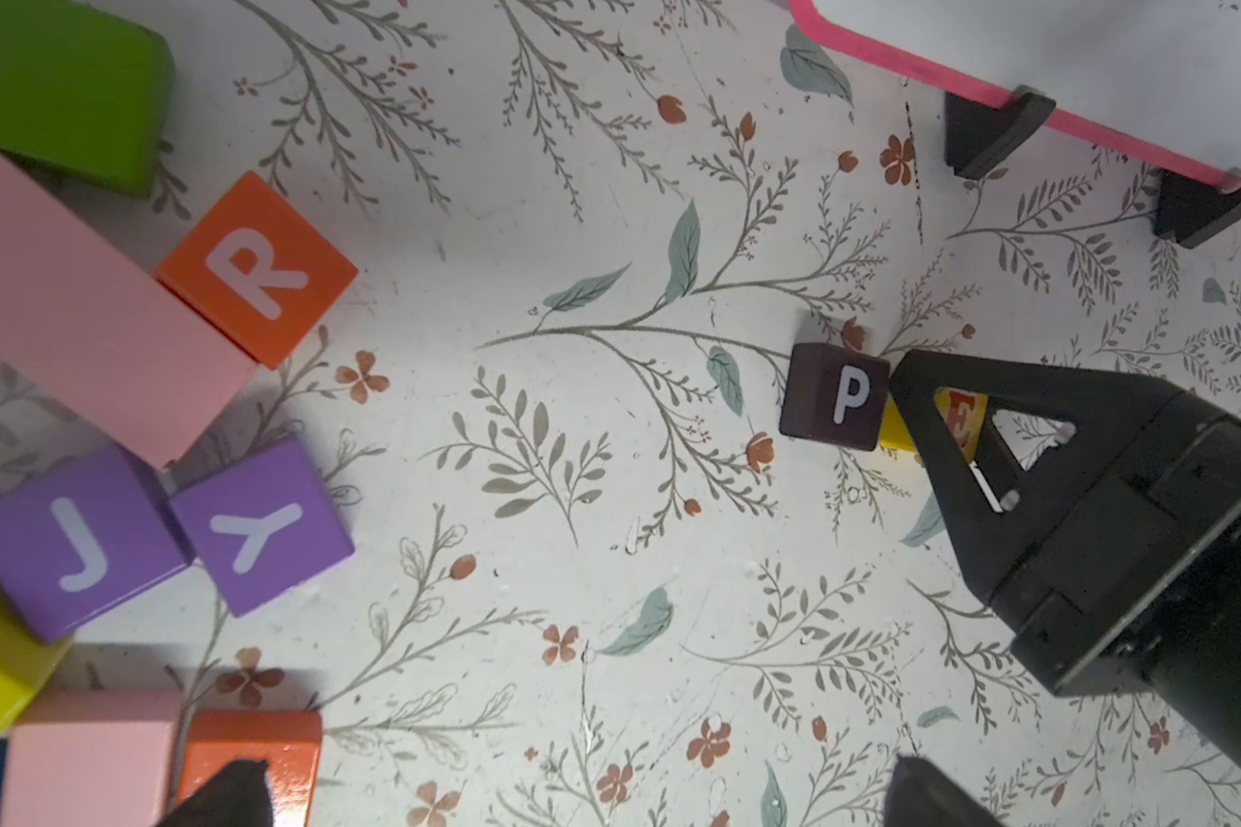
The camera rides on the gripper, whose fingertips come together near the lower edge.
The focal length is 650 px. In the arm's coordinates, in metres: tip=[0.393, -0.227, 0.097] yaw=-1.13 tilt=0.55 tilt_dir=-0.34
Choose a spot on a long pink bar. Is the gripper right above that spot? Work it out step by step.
Long pink bar: at (63, 305)
Where the gripper would land: (461, 588)
Error right in the picture ≈ -0.081 m
Error up in the picture ≈ 0.072 m
Picture right, in the arm's axes = (cos(yaw), sin(yaw)) = (cos(-1.13), sin(-1.13)) = (0.427, -0.904)
Picture up, in the arm's axes = (-sin(yaw), cos(yaw)) = (0.904, 0.427)
Move = error right * picture right + error up * picture up = -0.081 * (0.427, -0.904) + 0.072 * (0.904, 0.427) = (0.031, 0.104) m
Goal = tip + move = (0.393, -0.227) + (0.031, 0.104) = (0.424, -0.123) m
Distance to move = sqrt(0.031^2 + 0.104^2) = 0.109 m
Lined up (within 0.02 m)? 0.109 >= 0.02, so no
